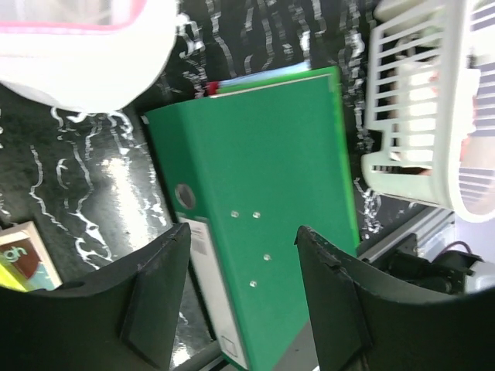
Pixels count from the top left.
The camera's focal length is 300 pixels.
For the next grasp on the basket at pixel [430, 102], shift left or shift right? right
Looking at this frame, should the TCP go left to align with the book at pixel [28, 270]? Write 1 for yes and 0 for no. 1
